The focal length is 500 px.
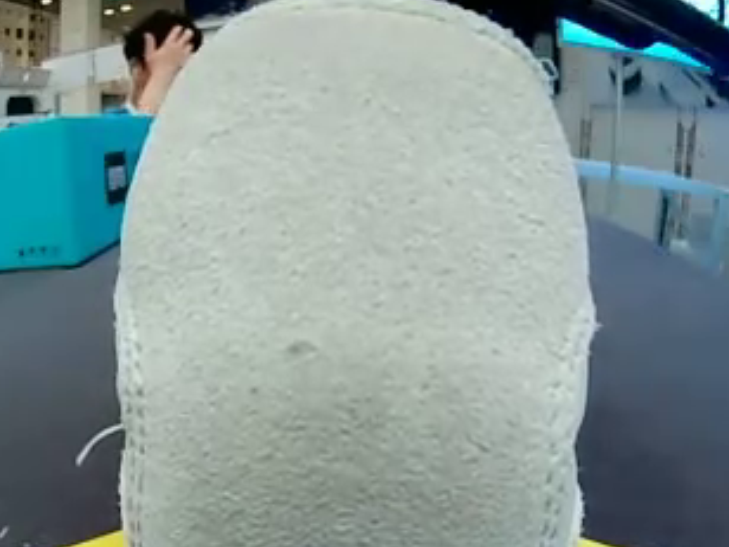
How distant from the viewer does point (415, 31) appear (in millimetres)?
60

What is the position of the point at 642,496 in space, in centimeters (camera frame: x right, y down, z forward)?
(9.9, 7.4, 14.4)

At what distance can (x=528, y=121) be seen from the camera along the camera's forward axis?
0.197ft

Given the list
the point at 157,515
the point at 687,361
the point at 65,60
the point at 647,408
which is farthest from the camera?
the point at 65,60

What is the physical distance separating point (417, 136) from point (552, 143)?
1.8cm

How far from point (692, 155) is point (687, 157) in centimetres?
5.3

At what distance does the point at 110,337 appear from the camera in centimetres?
26.1

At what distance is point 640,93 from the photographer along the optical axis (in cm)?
360.0

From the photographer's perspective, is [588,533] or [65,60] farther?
[65,60]

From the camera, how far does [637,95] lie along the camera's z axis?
365.0 cm

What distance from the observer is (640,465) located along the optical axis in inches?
6.35

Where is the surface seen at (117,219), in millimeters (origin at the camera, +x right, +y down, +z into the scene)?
(-261, -65, 487)

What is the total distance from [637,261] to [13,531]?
53.9 cm

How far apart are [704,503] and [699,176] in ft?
12.375

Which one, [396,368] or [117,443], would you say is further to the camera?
[117,443]

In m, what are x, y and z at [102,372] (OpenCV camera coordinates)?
(-0.129, 0.046, 0.220)

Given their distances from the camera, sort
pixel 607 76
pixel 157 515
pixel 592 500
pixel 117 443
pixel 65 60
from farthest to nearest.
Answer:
1. pixel 65 60
2. pixel 607 76
3. pixel 117 443
4. pixel 592 500
5. pixel 157 515

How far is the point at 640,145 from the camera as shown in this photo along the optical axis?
3714mm

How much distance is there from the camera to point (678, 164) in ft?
10.642

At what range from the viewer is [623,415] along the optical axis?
195 mm

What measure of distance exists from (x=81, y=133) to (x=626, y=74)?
453.5 cm

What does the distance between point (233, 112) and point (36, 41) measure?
327.18 inches

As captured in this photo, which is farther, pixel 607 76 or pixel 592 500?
pixel 607 76
